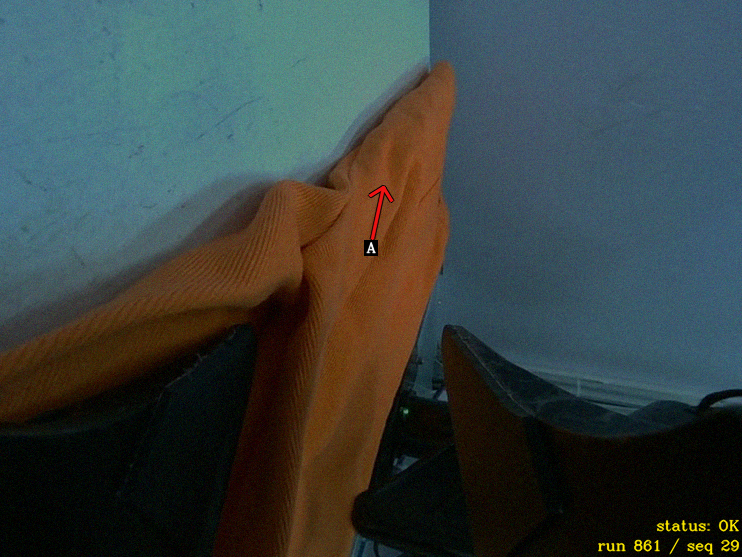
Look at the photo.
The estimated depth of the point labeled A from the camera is twenty-four centimetres.
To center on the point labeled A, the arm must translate right.
